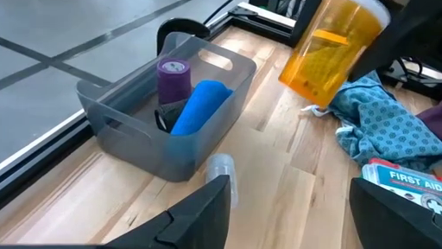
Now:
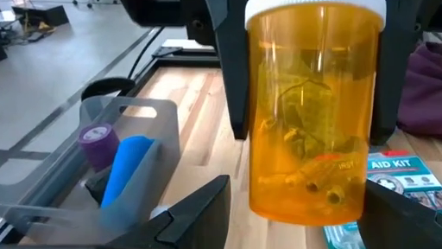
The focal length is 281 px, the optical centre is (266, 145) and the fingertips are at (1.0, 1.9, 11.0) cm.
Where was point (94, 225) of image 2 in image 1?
[161, 148]
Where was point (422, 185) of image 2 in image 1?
out of view
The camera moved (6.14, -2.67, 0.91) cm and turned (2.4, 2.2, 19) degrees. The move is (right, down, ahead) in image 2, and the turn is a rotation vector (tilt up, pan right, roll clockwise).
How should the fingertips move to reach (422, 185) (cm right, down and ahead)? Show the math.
Same point in image 1: out of view, so can't triangulate
Depth ≈ 31.6 cm
Right of the camera ≈ 17.8 cm
Down from the camera ≈ 4.6 cm
From the fingertips = (right, down, depth) - fingertips = (17.8, 4.6, 31.6) - (1.0, 1.9, 11.0) = (16.8, 2.7, 20.6) cm
If I closed now, would that point be between the fingertips? no
